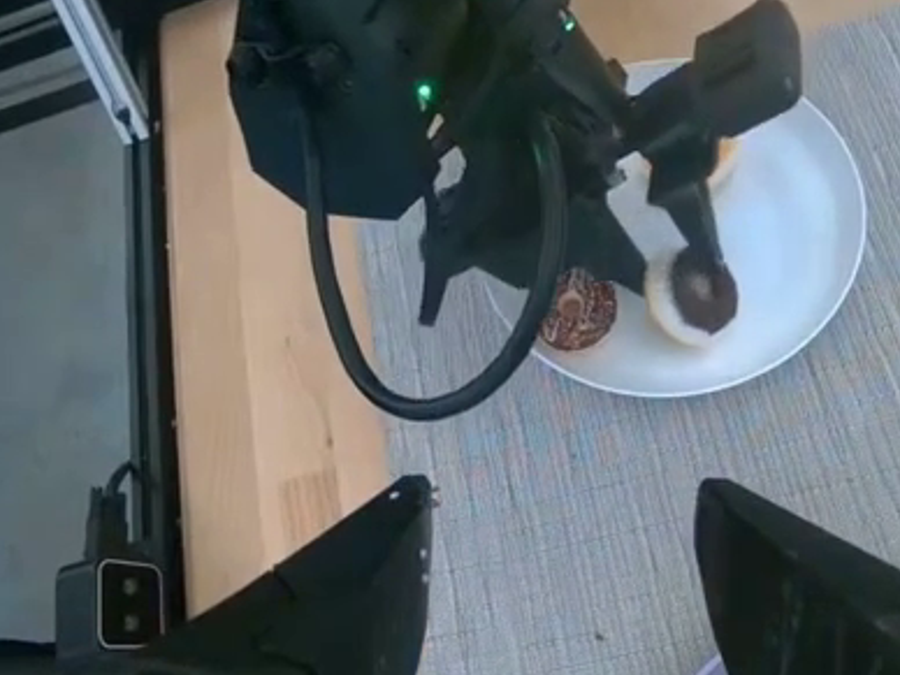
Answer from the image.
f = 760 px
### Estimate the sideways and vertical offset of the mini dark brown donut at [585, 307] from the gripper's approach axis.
right by 3.3 centimeters, down by 3.3 centimeters

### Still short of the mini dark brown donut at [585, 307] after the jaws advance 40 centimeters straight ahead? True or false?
false

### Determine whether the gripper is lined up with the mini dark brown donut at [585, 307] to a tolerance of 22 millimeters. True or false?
false

